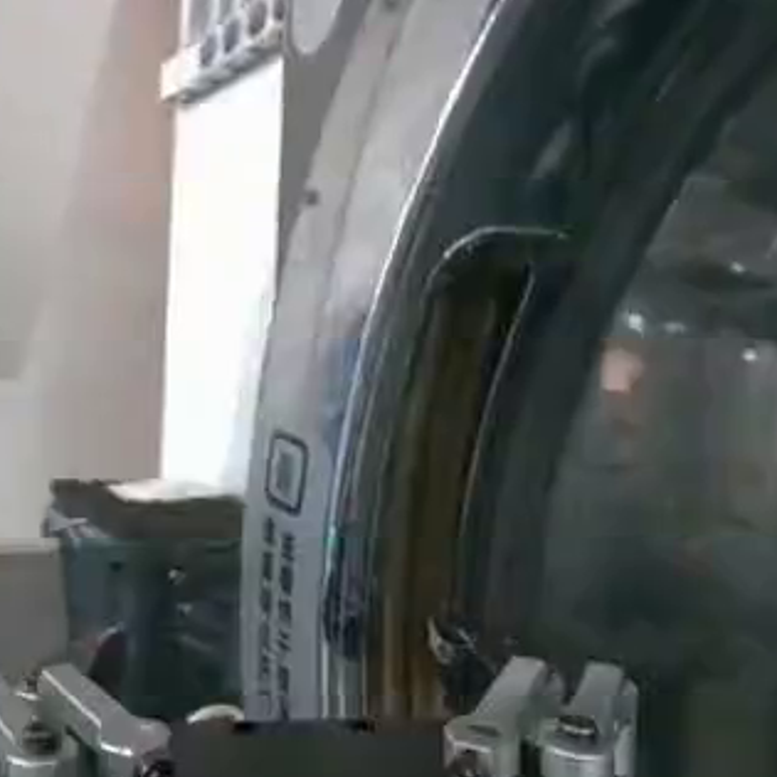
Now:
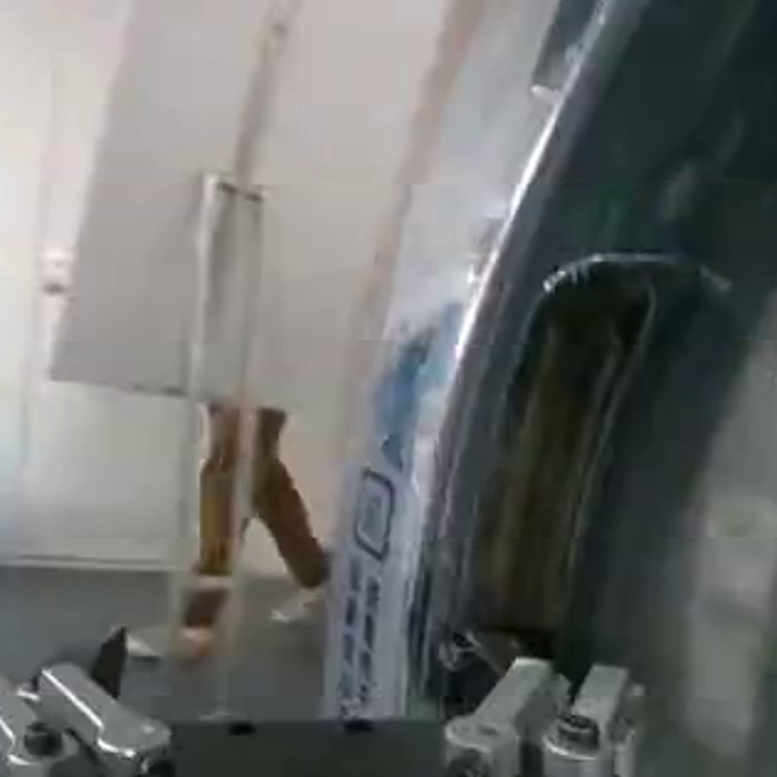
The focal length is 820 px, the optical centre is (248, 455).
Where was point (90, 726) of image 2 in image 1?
on the gripper
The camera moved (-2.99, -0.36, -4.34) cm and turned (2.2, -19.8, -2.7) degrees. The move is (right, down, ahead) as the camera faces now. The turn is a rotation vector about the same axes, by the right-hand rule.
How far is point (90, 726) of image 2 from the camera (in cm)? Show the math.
Same point in image 1: it moves with the camera, so can't triangulate
Depth ≈ 13.7 cm
